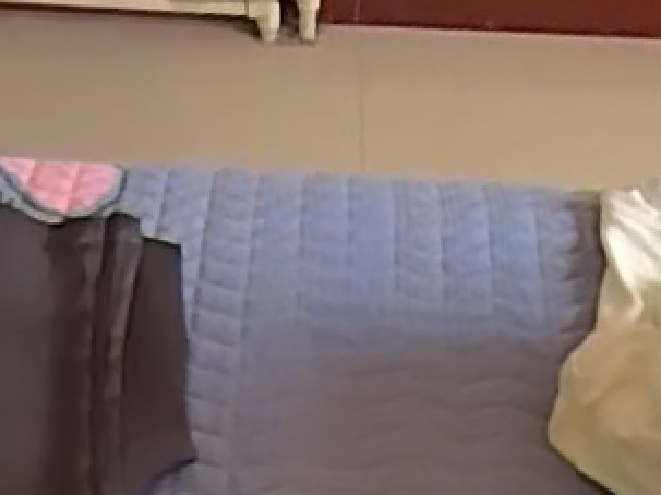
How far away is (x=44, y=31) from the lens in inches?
85.20

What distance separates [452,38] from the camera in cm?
214.0

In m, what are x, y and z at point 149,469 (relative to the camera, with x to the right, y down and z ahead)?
(-0.102, 0.125, 0.726)

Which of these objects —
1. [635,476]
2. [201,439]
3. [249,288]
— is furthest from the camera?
[249,288]

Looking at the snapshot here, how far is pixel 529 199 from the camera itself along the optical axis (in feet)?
3.01

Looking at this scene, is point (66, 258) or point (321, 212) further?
point (321, 212)

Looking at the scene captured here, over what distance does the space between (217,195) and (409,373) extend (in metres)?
0.20

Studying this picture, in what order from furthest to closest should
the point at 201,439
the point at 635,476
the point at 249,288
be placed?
the point at 249,288 → the point at 201,439 → the point at 635,476

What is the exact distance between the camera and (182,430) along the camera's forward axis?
743 millimetres

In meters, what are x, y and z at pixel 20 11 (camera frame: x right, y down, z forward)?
(-0.509, -0.386, 2.152)

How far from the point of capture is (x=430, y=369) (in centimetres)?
79.9

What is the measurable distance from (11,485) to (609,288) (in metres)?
0.39

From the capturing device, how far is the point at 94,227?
2.688ft

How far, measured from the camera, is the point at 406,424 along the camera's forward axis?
0.77m

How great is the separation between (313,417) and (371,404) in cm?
3.7

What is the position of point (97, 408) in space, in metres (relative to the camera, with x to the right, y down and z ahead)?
(-0.133, 0.092, 0.736)

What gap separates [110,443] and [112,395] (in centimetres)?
3.3

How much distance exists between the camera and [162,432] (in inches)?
29.06

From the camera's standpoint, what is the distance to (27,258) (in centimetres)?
79.9

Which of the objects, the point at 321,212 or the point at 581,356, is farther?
the point at 321,212

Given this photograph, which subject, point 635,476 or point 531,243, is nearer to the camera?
point 635,476

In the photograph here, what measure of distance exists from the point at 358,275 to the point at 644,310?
18.0cm

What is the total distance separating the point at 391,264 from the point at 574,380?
16.5 centimetres
